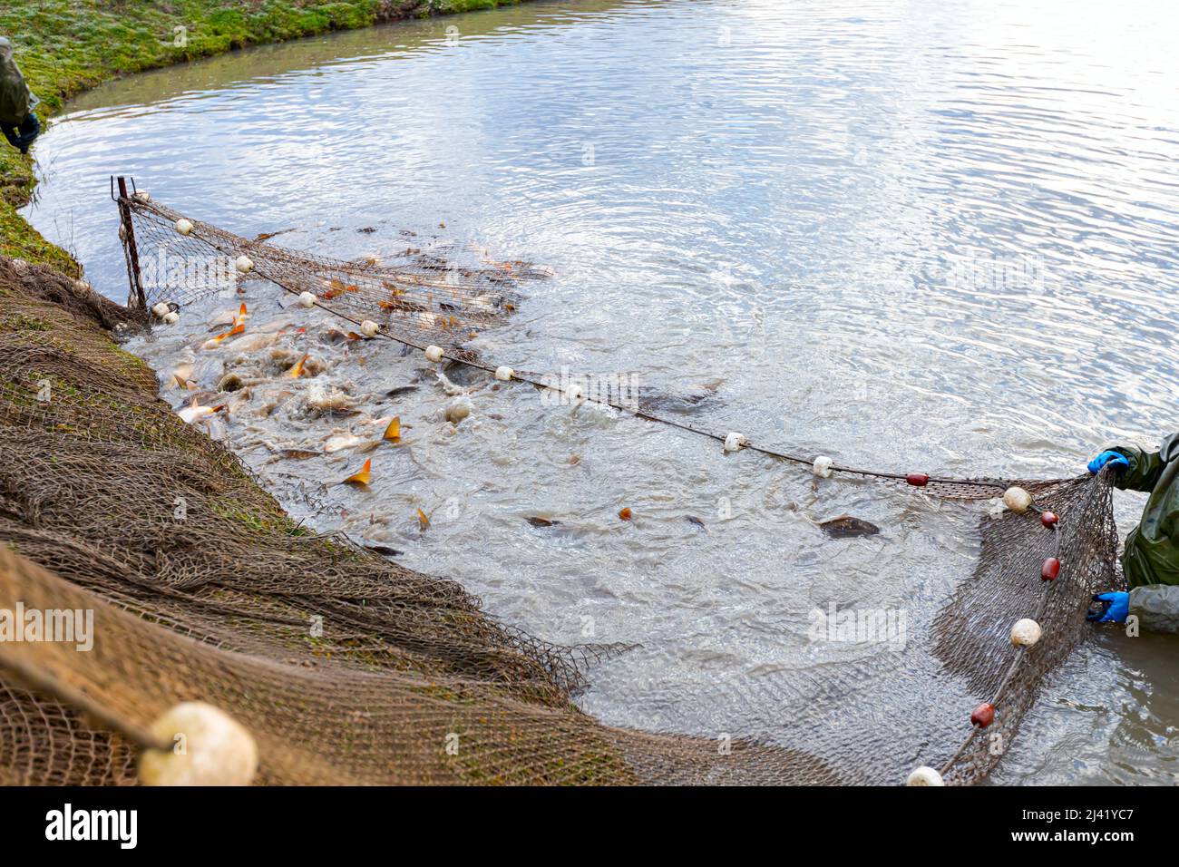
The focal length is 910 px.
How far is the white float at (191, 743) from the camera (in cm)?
181.8
